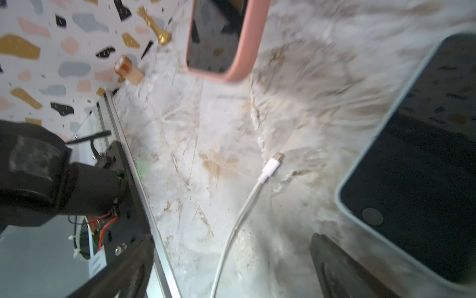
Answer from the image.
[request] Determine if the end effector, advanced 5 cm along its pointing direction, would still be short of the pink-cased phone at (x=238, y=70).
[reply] No
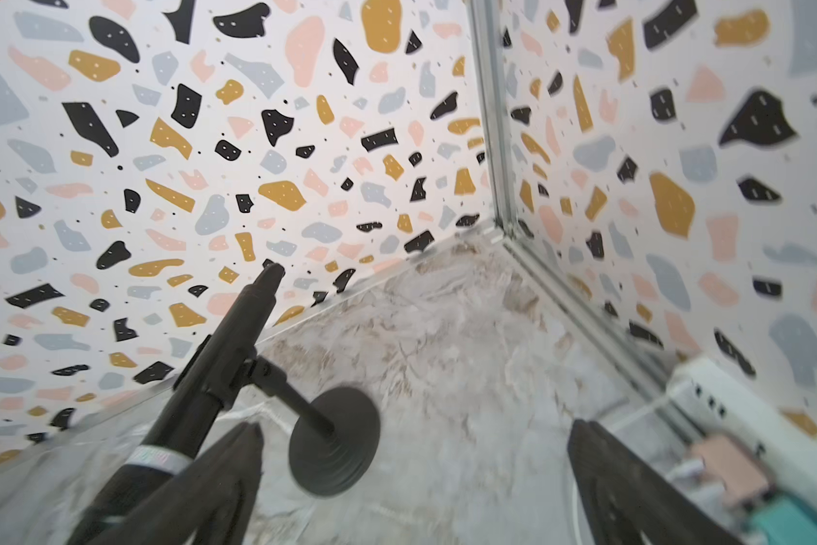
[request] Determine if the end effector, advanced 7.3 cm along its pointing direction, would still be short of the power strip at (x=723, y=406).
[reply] Yes
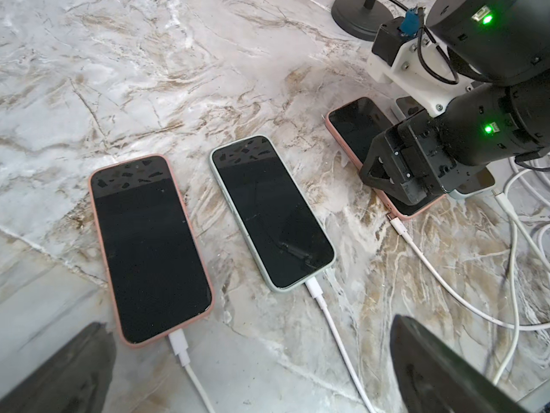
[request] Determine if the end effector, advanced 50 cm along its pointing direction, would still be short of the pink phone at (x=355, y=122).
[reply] No
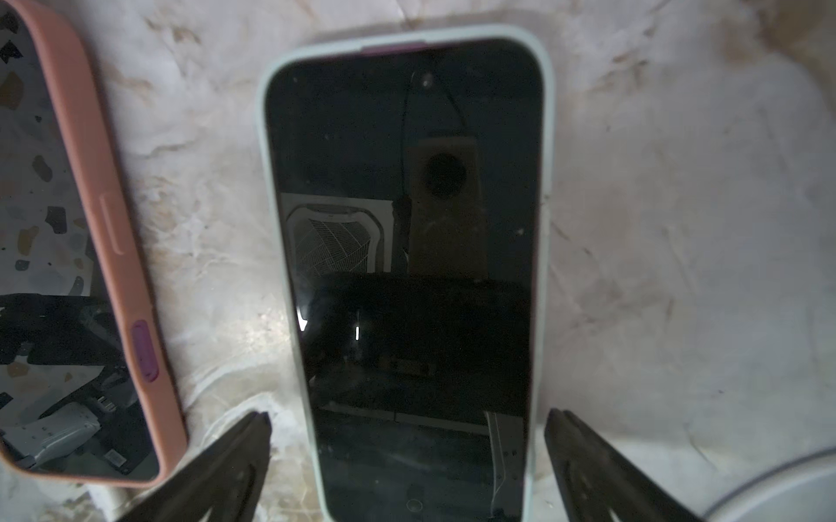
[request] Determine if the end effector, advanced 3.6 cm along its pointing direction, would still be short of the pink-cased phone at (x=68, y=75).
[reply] No
